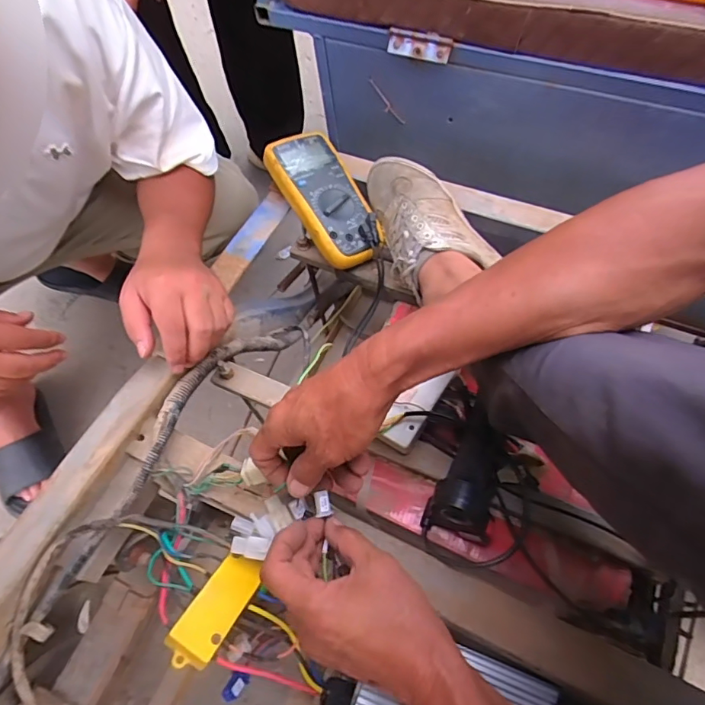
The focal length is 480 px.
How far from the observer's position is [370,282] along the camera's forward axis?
58.2cm

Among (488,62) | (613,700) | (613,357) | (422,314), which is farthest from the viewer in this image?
(488,62)

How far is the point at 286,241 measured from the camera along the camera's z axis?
43.26 inches

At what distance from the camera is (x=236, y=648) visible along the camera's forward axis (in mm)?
435

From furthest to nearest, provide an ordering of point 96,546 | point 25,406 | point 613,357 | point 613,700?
point 25,406
point 96,546
point 613,700
point 613,357

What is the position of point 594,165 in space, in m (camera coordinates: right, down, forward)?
(0.281, -0.217, 0.530)

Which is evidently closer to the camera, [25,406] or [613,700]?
[613,700]

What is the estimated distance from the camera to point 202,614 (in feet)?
1.281

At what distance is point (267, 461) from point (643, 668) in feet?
1.093

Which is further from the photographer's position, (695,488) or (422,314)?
(422,314)

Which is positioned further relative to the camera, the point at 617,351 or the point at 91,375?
the point at 91,375

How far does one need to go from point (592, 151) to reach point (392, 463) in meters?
0.414

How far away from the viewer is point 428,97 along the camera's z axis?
0.561 metres

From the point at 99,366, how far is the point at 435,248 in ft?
2.816

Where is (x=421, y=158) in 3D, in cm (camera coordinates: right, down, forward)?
(9.6, -26.6, 64.0)

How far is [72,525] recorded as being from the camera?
44.7 centimetres

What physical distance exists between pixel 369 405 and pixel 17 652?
37.7cm

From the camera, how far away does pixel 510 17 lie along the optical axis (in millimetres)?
453

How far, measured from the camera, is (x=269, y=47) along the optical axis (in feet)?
3.043

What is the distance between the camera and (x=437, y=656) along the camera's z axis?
0.320 metres

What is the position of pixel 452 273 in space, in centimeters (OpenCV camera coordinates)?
(9.8, -7.8, 45.6)

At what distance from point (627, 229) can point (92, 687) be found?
67.2 cm

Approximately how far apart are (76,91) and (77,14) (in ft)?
0.226
